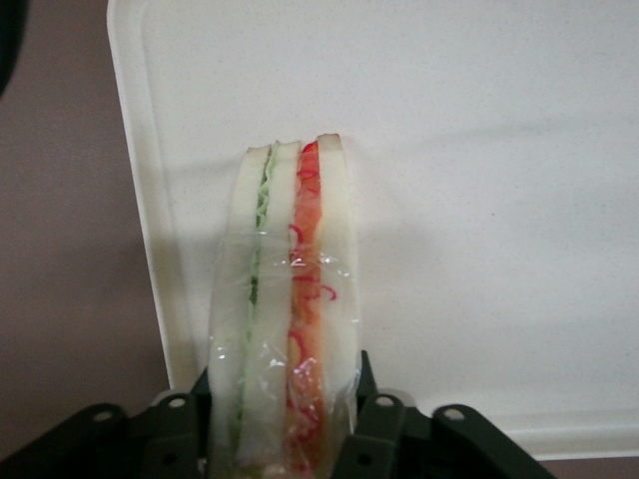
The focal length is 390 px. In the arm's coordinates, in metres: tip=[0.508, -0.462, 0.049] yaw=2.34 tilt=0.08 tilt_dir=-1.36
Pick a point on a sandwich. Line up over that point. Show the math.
Sandwich: at (290, 299)
Spot straight below the gripper: (293, 368)
Error right in the picture: about 0.004 m
Error up in the picture: about 0.037 m
Picture right, in the arm's axes = (cos(yaw), sin(yaw)) = (cos(2.34), sin(2.34)) = (-0.696, 0.718)
Picture up, in the arm's axes = (-sin(yaw), cos(yaw)) = (-0.718, -0.696)
Move = error right * picture right + error up * picture up = 0.004 * (-0.696, 0.718) + 0.037 * (-0.718, -0.696) = (-0.029, -0.023) m
New position = tip + move = (0.508, -0.462) + (-0.029, -0.023) = (0.479, -0.485) m
Distance to move = sqrt((-0.029)^2 + (-0.023)^2) = 0.037 m
Lined up already (within 0.02 m)? 0.037 >= 0.02, so no
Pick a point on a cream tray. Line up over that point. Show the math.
Cream tray: at (480, 150)
Spot straight below the gripper: (293, 368)
Error right in the picture: about 0.089 m
Error up in the picture: about 0.093 m
Picture right, in the arm's axes = (cos(yaw), sin(yaw)) = (cos(2.34), sin(2.34)) = (-0.696, 0.718)
Picture up, in the arm's axes = (-sin(yaw), cos(yaw)) = (-0.718, -0.696)
Move = error right * picture right + error up * picture up = 0.089 * (-0.696, 0.718) + 0.093 * (-0.718, -0.696) = (-0.129, -0.001) m
New position = tip + move = (0.508, -0.462) + (-0.129, -0.001) = (0.379, -0.463) m
Distance to move = sqrt((-0.129)^2 + (-0.001)^2) = 0.129 m
Lined up already (within 0.02 m)? 0.129 >= 0.02, so no
